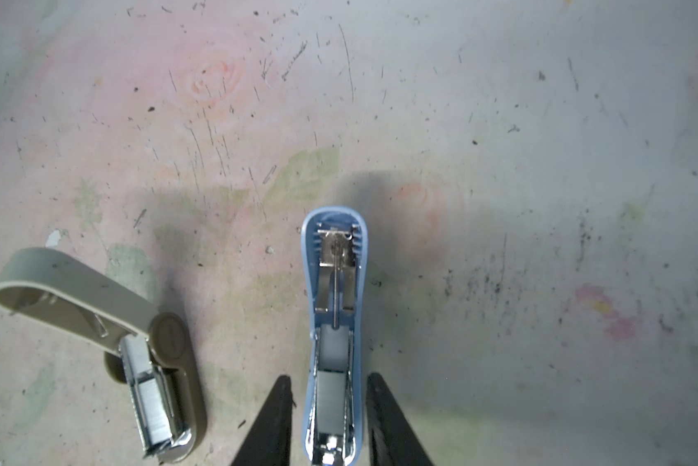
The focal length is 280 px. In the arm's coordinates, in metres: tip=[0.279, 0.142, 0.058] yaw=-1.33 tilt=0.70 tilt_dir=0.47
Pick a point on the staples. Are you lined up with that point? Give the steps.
Staples: pixel (331, 400)
Spot straight below the gripper: (335, 367)
Gap right in the picture ~ -0.002 m
Gap up in the picture ~ -0.012 m
Picture right, in the arm's axes = (cos(yaw), sin(yaw)) = (cos(-1.33), sin(-1.33)) = (0.238, -0.971)
Picture up, in the arm's axes = (-sin(yaw), cos(yaw)) = (0.971, 0.238)
Move = gap right * picture right + gap up * picture up = -0.002 * (0.238, -0.971) + (-0.012) * (0.971, 0.238) = (-0.012, -0.001) m
Goal = tip + move = (0.279, 0.142) + (-0.012, -0.001) = (0.267, 0.141) m
Length of the move = sqrt((-0.012)**2 + (-0.001)**2) = 0.012 m
Lined up (within 0.02 m)? 0.012 < 0.02, so yes
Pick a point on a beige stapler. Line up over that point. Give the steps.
Beige stapler: pixel (172, 335)
Spot straight below the gripper: (335, 367)
Gap right in the picture ~ -0.085 m
Gap up in the picture ~ 0.011 m
Picture right, in the arm's axes = (cos(yaw), sin(yaw)) = (cos(-1.33), sin(-1.33)) = (0.238, -0.971)
Picture up, in the arm's axes = (-sin(yaw), cos(yaw)) = (0.971, 0.238)
Move = gap right * picture right + gap up * picture up = -0.085 * (0.238, -0.971) + 0.011 * (0.971, 0.238) = (-0.010, 0.085) m
Goal = tip + move = (0.279, 0.142) + (-0.010, 0.085) = (0.269, 0.227) m
Length of the move = sqrt((-0.010)**2 + 0.085**2) = 0.086 m
Already lined up (within 0.02 m)? 0.086 >= 0.02, so no
